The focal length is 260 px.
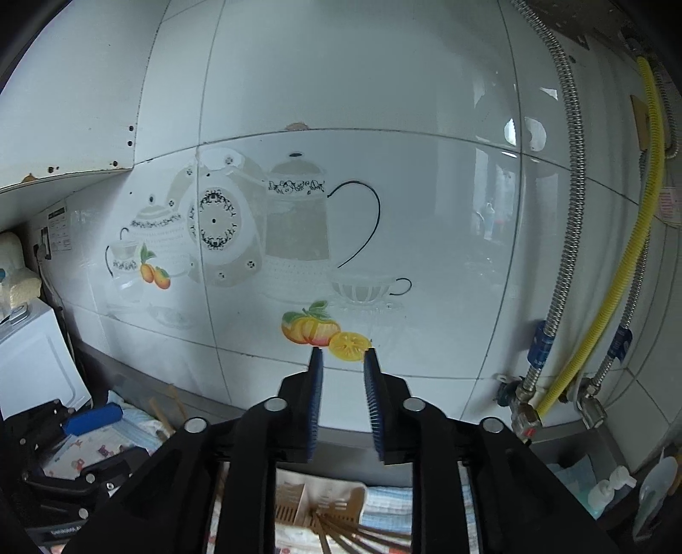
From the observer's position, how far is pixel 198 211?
0.830 feet

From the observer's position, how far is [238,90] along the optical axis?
199mm

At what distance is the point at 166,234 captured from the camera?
269 millimetres

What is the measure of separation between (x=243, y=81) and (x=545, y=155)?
0.316 meters

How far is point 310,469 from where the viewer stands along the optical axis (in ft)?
1.121

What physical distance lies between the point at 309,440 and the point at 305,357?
0.228 metres

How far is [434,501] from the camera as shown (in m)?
0.041

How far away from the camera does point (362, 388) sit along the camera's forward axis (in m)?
0.298

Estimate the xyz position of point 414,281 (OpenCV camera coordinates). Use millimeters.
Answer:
(71, -9, 243)

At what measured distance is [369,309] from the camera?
0.857 ft

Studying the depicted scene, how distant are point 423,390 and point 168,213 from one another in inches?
14.80

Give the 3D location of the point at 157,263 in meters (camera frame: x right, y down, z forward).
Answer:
(-0.243, -0.035, 0.287)

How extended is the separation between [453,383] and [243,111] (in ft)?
1.245

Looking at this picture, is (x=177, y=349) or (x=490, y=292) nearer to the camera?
(x=490, y=292)

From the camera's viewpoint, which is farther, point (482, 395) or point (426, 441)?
point (482, 395)

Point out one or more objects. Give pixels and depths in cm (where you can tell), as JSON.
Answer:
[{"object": "white appliance", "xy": [34, 353]}, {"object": "holder", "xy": [320, 507], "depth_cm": 25.7}]

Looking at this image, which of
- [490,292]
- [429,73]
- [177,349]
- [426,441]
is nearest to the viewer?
[426,441]

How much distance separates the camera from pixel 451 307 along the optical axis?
0.246m
